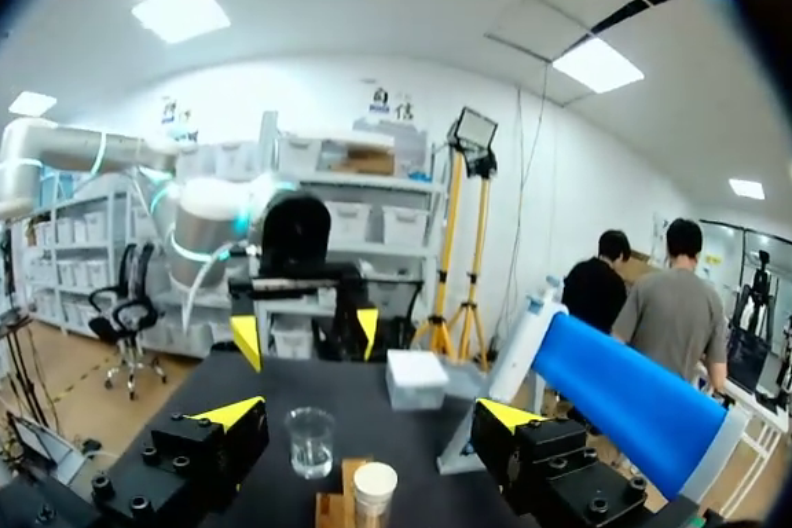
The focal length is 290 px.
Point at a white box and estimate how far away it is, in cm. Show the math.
Position in the image: (403, 223)
Edge pixels: (384, 225), (425, 227)
Apparent size = √((425 − 384)² + (227 − 225)²) = 41 px
Actual size ≈ 25.8 cm
Depth = focal length × actual size / apparent size = 290 × 25.8 / 41 = 182.5 cm
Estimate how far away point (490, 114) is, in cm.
200.9
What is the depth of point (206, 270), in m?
0.352
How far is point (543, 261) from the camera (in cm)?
238.6
